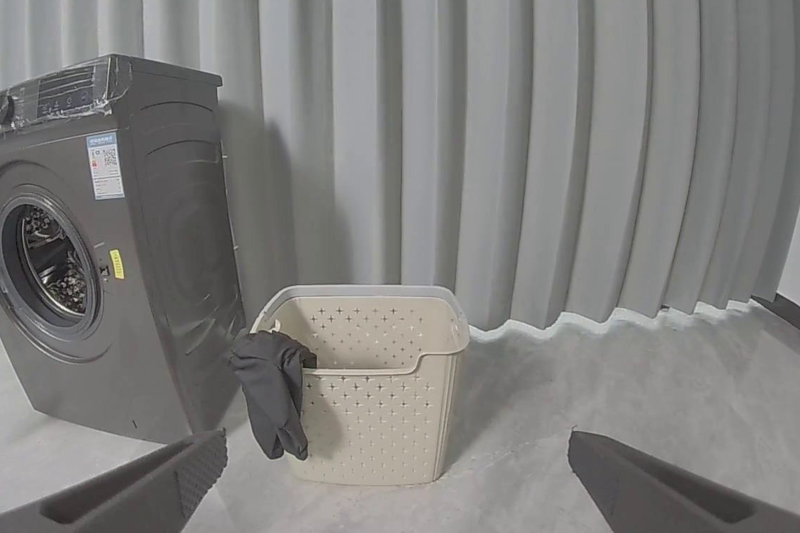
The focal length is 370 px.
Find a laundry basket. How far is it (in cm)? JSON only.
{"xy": [386, 343], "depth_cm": 83.6}
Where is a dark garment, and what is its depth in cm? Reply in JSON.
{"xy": [268, 362], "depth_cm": 53.7}
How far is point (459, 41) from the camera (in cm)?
94.7
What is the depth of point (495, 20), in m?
0.91
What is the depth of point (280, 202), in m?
1.10
